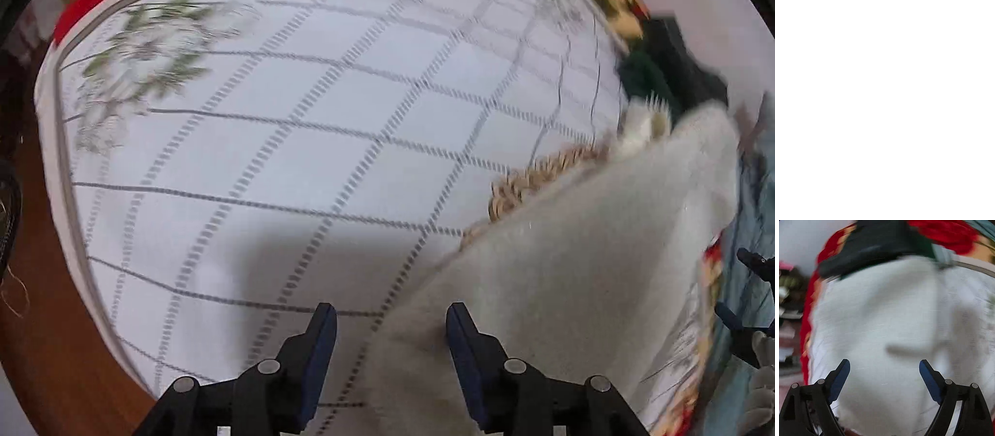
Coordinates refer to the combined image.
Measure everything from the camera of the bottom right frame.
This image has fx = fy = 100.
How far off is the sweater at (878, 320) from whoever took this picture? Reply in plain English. That's 10.1 inches.
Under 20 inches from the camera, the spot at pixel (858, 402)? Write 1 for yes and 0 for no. 1
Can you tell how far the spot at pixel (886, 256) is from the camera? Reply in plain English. 7.7 inches, roughly.
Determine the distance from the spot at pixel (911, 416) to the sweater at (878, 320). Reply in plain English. I get 11.0 inches.
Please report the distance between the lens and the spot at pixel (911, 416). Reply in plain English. 7.5 inches.
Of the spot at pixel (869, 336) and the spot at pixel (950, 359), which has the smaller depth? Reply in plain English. The spot at pixel (950, 359).
